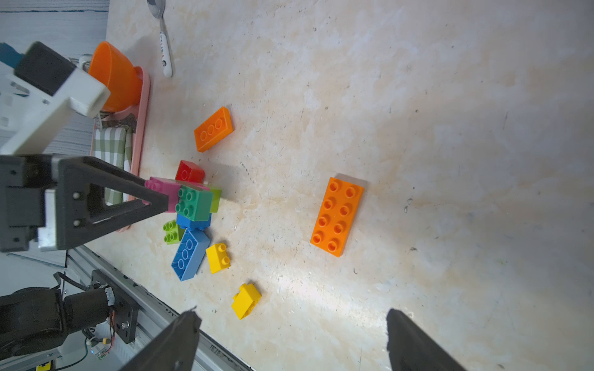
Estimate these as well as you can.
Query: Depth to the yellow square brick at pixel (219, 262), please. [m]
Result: Approx. 0.260 meters.
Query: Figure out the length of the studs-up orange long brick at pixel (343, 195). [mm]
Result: Approx. 62 millimeters.
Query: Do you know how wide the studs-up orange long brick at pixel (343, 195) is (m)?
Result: Approx. 0.031 meters.
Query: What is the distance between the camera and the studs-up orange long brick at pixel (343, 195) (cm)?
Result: Approx. 18.7 centimeters.
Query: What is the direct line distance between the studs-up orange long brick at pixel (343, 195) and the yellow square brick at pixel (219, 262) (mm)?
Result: Approx. 173 millimeters.
